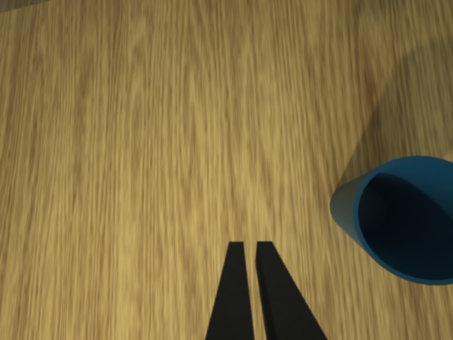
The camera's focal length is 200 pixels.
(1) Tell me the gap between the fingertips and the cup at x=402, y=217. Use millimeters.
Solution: Approx. 175mm.
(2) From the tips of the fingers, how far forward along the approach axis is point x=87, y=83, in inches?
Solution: Approx. 10.4in.
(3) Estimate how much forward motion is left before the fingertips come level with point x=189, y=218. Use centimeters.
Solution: Approx. 13.2cm.
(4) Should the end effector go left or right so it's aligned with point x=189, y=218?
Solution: Left.
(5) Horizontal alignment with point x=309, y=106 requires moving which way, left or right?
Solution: Right.
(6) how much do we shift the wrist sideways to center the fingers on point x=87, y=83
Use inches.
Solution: Left by 8.4in.
